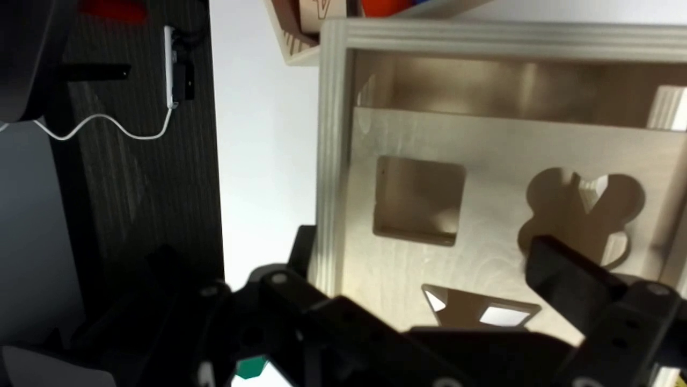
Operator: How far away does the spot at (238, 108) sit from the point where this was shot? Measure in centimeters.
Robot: Roughly 32.0 centimeters from the viewpoint.
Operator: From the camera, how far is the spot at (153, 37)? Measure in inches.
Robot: I'd estimate 47.2 inches.
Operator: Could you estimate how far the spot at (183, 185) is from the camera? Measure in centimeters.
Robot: Its depth is about 134.3 centimeters.
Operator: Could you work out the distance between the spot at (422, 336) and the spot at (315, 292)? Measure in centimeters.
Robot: The distance is about 3.1 centimeters.
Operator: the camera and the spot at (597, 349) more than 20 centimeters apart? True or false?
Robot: false
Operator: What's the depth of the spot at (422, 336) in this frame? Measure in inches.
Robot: The spot at (422, 336) sits about 3.7 inches away.
